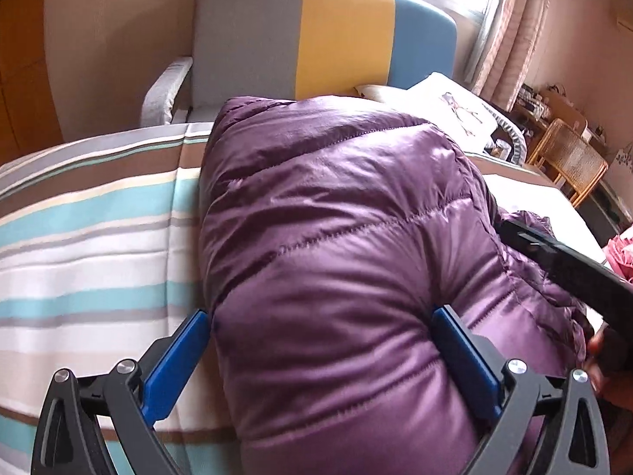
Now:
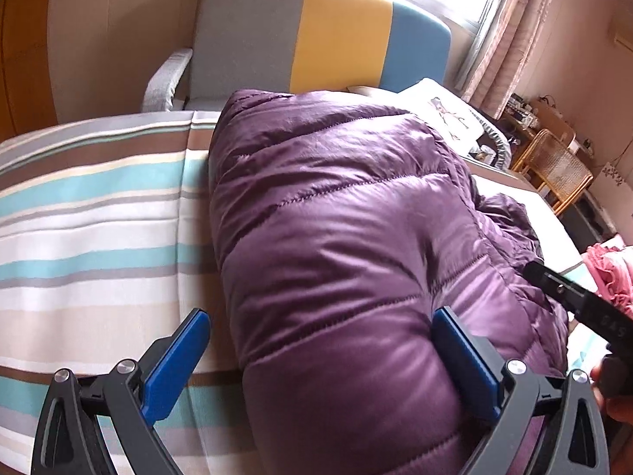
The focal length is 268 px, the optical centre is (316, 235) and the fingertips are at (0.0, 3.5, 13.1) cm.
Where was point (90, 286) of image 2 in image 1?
[78, 330]
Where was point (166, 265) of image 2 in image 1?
[155, 307]
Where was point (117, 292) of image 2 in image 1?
[105, 337]
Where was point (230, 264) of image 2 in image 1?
[222, 321]
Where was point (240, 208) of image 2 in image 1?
[231, 250]
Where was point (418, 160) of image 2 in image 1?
[439, 187]
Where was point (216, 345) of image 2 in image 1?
[211, 400]
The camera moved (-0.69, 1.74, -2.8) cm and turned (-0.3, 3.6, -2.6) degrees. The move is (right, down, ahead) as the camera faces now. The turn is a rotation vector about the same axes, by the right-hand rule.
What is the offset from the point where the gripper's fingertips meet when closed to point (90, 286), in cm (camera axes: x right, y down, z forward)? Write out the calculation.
In image 1: (78, 330)
Lens distortion: too large to triangulate
Depth ≈ 12.6 cm
Right of the camera ≈ -14.9 cm
Down from the camera ≈ 3.4 cm
Offset = (right, down, depth) − fingertips = (-14.9, 3.4, 12.6) − (0.0, 3.5, 13.1) = (-14.9, -0.1, -0.5) cm
Between the fingers? no
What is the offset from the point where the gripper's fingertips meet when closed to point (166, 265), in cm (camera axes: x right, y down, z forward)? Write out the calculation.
In image 1: (155, 307)
Lens distortion: too large to triangulate
Depth ≈ 15.7 cm
Right of the camera ≈ -10.0 cm
Down from the camera ≈ 2.0 cm
Offset = (right, down, depth) − fingertips = (-10.0, 2.0, 15.7) − (0.0, 3.5, 13.1) = (-10.0, -1.5, 2.6) cm
Between the fingers? no
